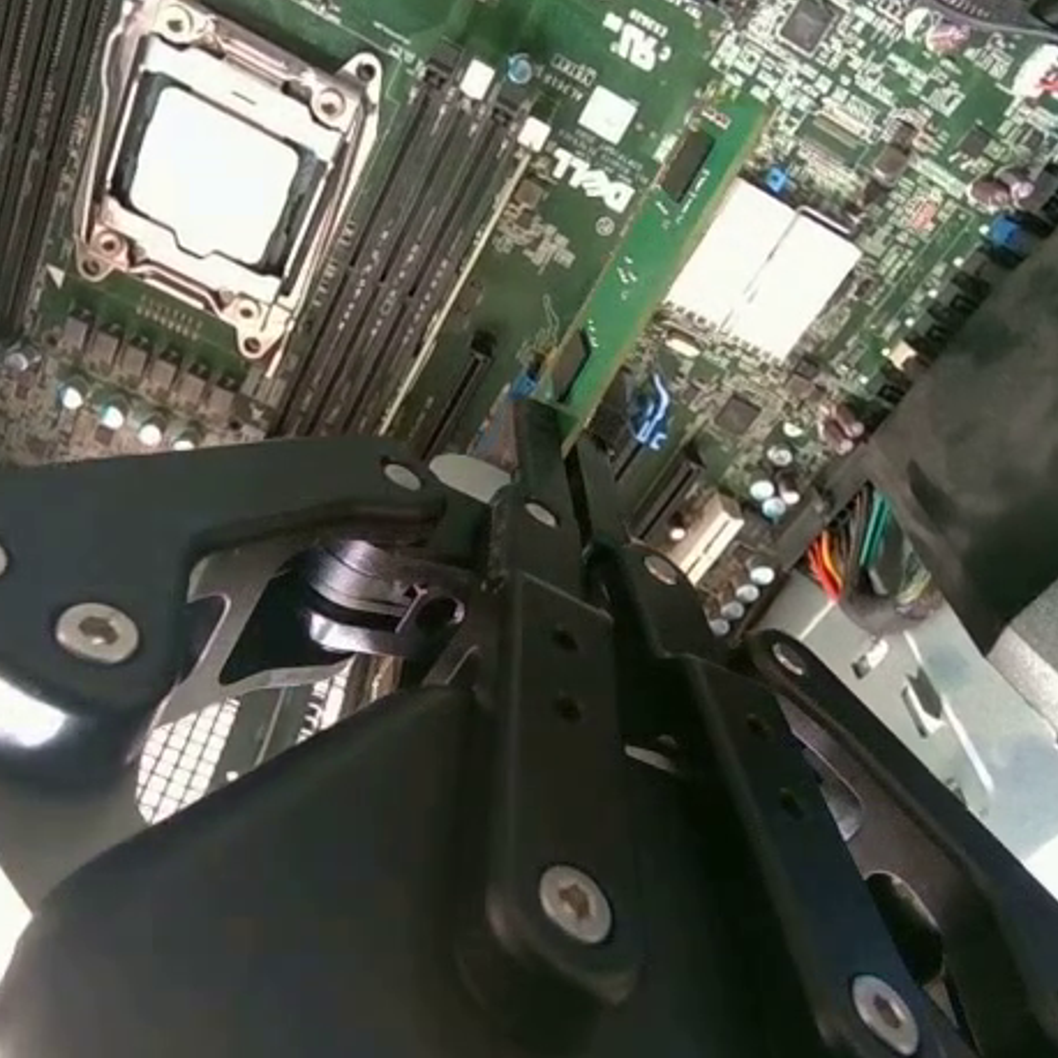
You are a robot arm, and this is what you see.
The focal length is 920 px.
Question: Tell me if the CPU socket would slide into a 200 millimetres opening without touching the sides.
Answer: yes

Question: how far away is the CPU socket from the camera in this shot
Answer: 266 millimetres

